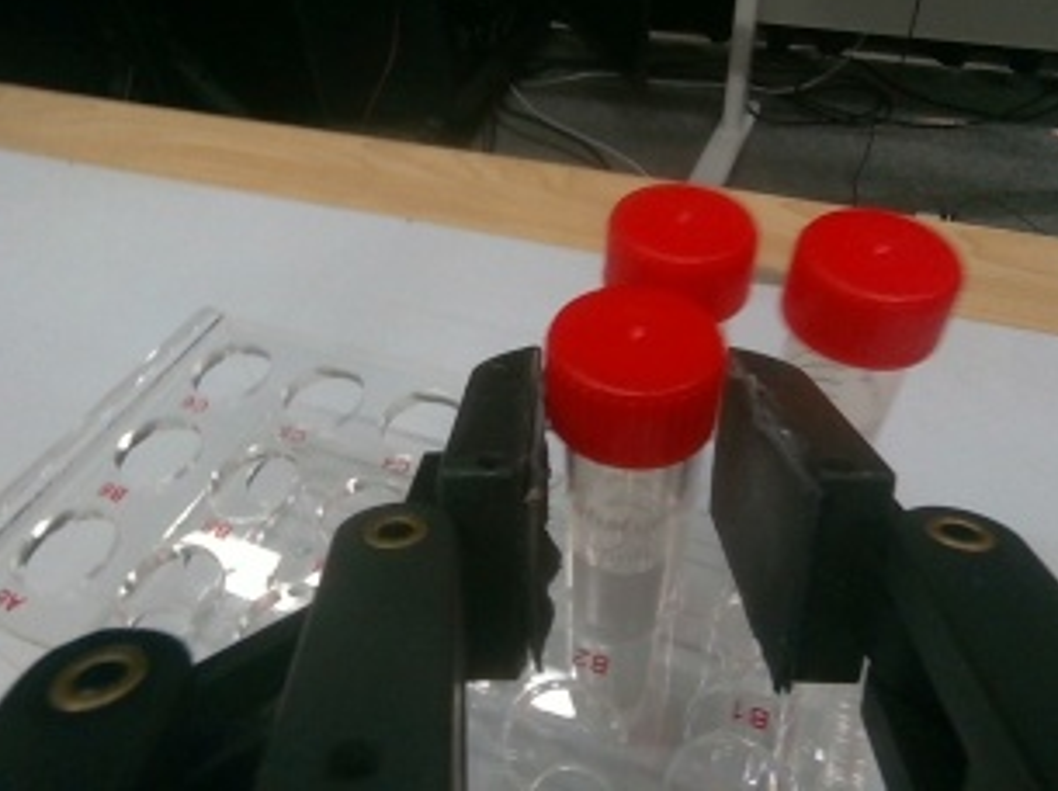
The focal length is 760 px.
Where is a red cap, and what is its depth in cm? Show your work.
Pixel: (872, 286)
Opposite edges: (790, 265), (950, 313)
Size in pixels = √((950 − 790)² + (313 − 265)²) = 167 px
Actual size ≈ 2.0 cm
Depth = focal length × actual size ÷ size in pixels = 760 × 2.0 ÷ 167 = 9.1 cm
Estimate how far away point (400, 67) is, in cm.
150.0
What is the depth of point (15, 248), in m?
0.332
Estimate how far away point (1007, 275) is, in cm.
32.1
